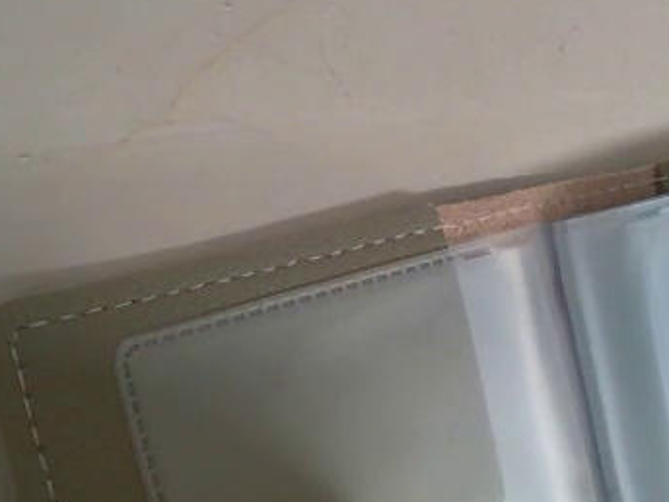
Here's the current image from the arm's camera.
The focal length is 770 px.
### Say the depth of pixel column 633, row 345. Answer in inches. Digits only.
4.3

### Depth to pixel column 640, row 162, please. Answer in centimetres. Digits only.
12.8

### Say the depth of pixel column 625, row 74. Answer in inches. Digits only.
5.0

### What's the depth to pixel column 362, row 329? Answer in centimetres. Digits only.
10.2

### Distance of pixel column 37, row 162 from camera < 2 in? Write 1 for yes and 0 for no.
0

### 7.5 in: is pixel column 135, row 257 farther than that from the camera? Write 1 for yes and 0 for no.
0

